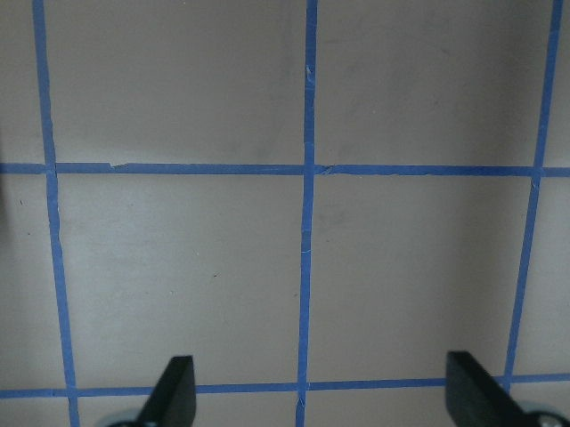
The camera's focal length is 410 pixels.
(1) If I drew a straight line from the spot at pixel column 158, row 318 to the spot at pixel column 330, row 124, how long would it be in millimeters?
Solution: 265 mm
(2) What's the straight distance from the spot at pixel column 385, row 13 over to the spot at pixel column 240, row 87 in millimeters?
Solution: 151 mm
(3) How far is the spot at pixel column 240, row 87 from me, looking through this camera in millimeters?
Solution: 387 mm
(4) So how far away from us is the spot at pixel column 330, row 124 in this picture in millimeters?
Solution: 400 mm
(5) Let me know the depth of the spot at pixel column 327, row 146. Measure in millimeters.
Solution: 404 mm
(6) In the actual world, the spot at pixel column 327, row 146 is how far from the spot at pixel column 402, row 149 in millimeters?
Solution: 75 mm
